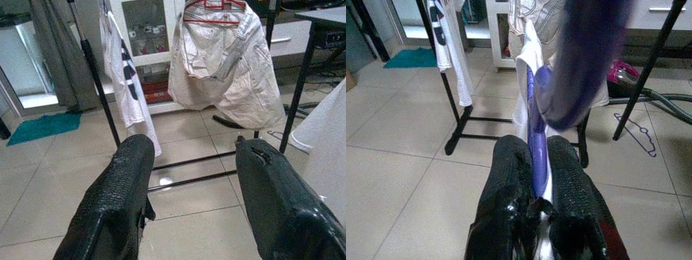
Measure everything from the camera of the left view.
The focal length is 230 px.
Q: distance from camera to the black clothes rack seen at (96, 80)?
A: Roughly 34.0 inches from the viewpoint.
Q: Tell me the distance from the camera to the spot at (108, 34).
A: I'd say 31.4 inches.
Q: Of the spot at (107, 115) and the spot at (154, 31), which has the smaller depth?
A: The spot at (107, 115).
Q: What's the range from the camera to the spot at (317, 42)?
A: Roughly 34.5 inches.
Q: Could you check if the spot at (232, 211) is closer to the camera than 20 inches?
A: No.
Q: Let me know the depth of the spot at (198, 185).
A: It's about 43.9 inches away.
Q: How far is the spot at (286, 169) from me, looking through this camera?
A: Depth: 2.8 inches.
